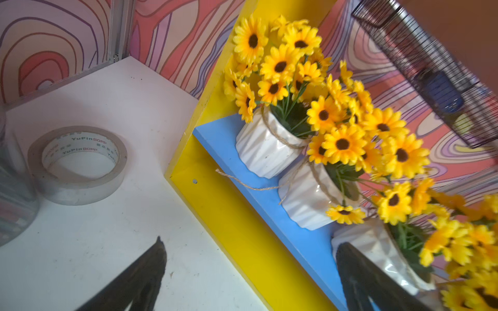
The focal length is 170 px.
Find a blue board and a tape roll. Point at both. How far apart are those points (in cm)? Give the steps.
Blue board: pixel (308, 244), depth ~ 24.0 cm
Tape roll: pixel (66, 140), depth ~ 24.6 cm
Offset in the image plane ~ 36.7 cm
Depth offset = 24.6 - 24.0 = 0.6 cm
Distance = sqrt(offset in the image plane**2 + depth offset**2) = sqrt(36.7**2 + 0.6**2) = 36.7 cm
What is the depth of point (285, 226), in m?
0.24
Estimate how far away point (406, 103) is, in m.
0.53
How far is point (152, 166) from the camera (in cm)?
32.8
